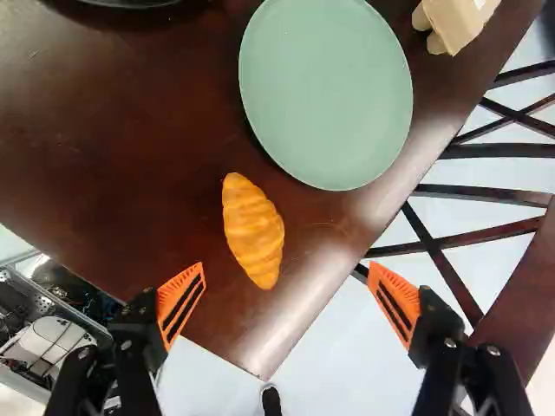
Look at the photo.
Is the croissant less than 0.03 m wide from edge to edge?
a. Yes b. No

b.

In the frame, which way do you look from the croissant to find the green plate near [326, 86]: down or up?
a. down b. up

b.

